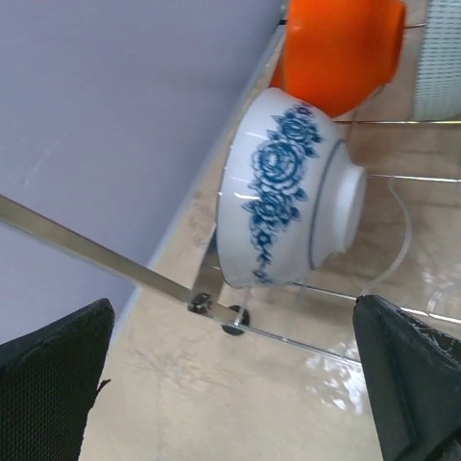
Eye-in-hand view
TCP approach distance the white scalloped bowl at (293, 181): 6.7 centimetres.
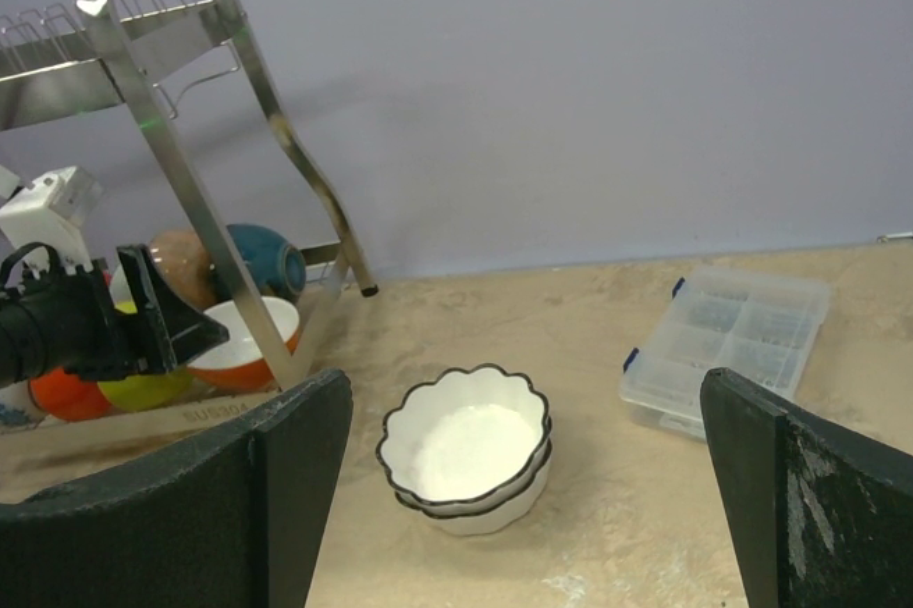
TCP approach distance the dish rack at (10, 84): 27.5 centimetres.
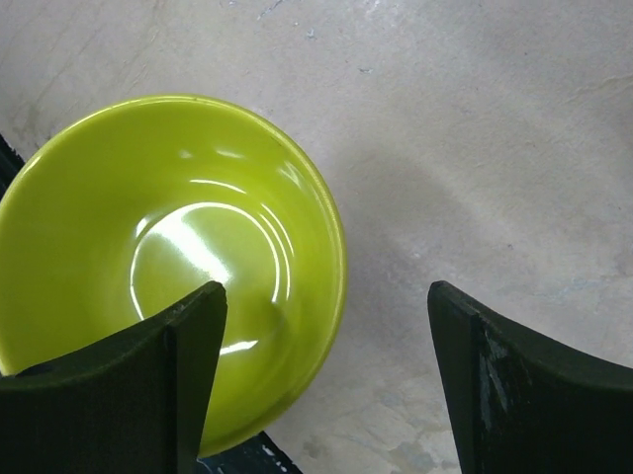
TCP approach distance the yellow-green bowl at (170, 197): 3.5 centimetres.
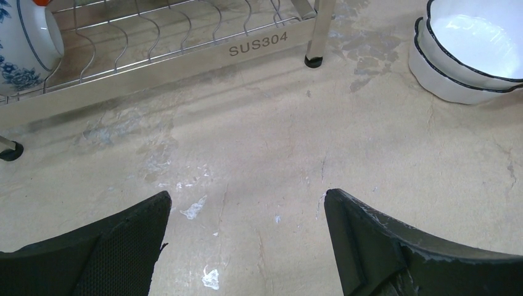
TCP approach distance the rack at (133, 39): 28.6 centimetres.
